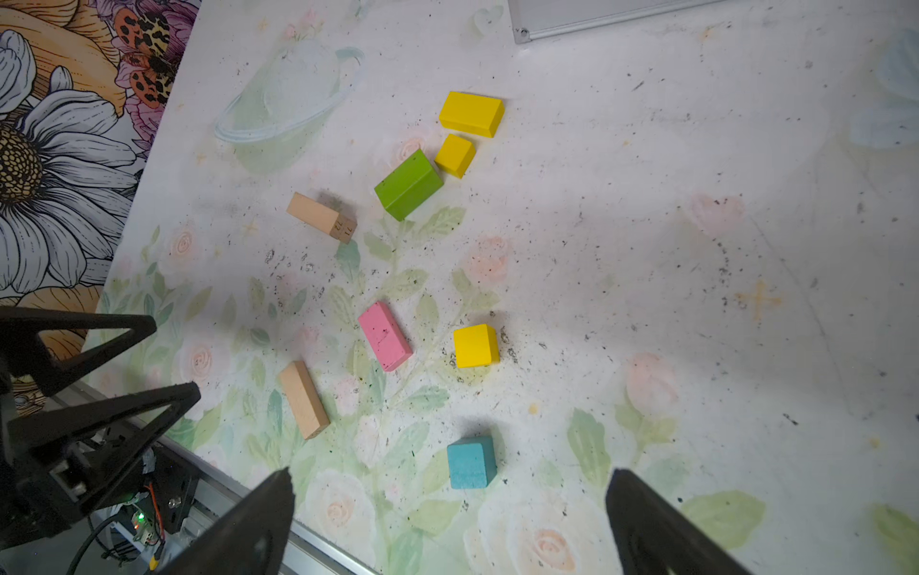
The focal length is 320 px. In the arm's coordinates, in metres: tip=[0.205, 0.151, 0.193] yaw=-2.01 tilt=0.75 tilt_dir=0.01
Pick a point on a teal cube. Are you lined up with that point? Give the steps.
Teal cube: pixel (470, 461)
Where the gripper would land if it went straight down: (533, 414)
Gap right in the picture ~ -0.045 m
Gap up in the picture ~ -0.030 m
Picture right, in the arm's axes = (cos(yaw), sin(yaw)) = (cos(-2.01), sin(-2.01)) = (-0.425, -0.905)
Picture up, in the arm's axes = (-sin(yaw), cos(yaw)) = (0.905, -0.425)
Move = gap right * picture right + gap up * picture up = -0.045 * (-0.425, -0.905) + (-0.030) * (0.905, -0.425) = (-0.008, 0.053) m
New position = tip + move = (0.205, 0.151) + (-0.008, 0.053) = (0.197, 0.204) m
Distance to move = sqrt((-0.008)**2 + 0.053**2) = 0.054 m
Lined up (within 0.02 m)? 0.054 >= 0.02, so no
